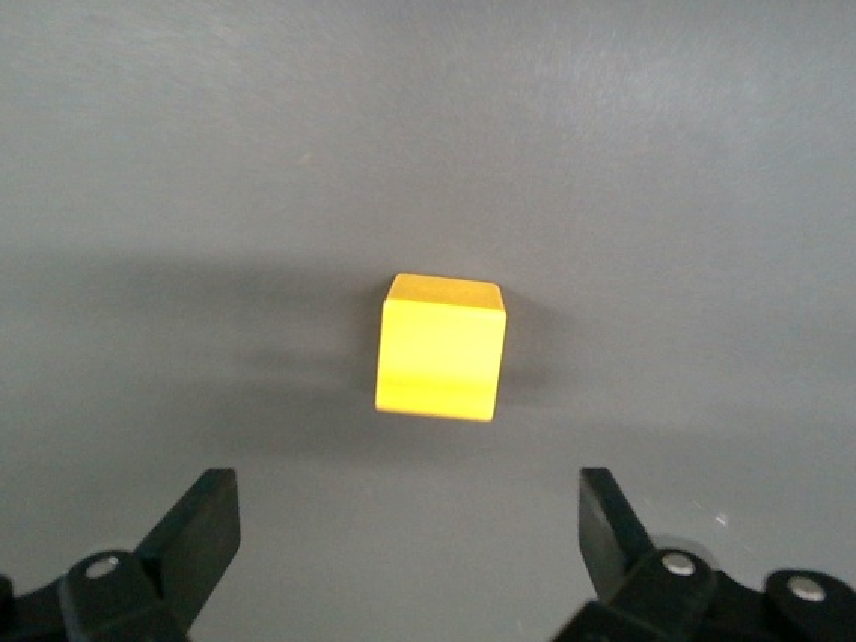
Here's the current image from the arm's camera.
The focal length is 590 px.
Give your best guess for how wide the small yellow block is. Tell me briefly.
Side to side, the width of the small yellow block is about 5 cm.
